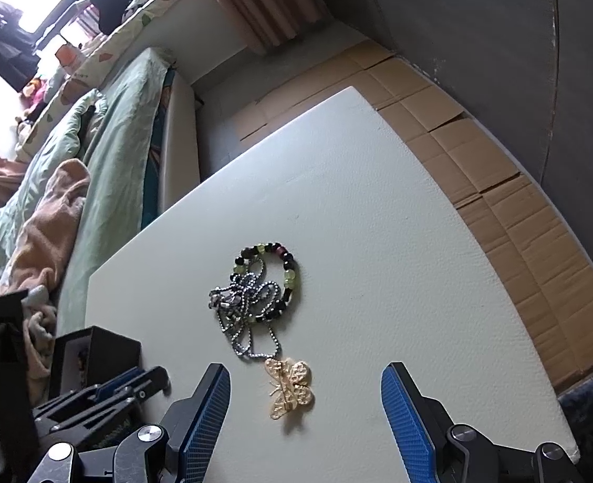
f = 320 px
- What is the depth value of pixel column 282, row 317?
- 22.7 cm.
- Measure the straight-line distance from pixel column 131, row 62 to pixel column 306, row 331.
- 163.5 cm.
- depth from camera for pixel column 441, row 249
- 18.7 cm.
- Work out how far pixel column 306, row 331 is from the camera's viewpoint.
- 21.1 cm.
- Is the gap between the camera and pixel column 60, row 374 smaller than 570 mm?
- Yes.
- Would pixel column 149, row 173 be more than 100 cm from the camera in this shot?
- No.
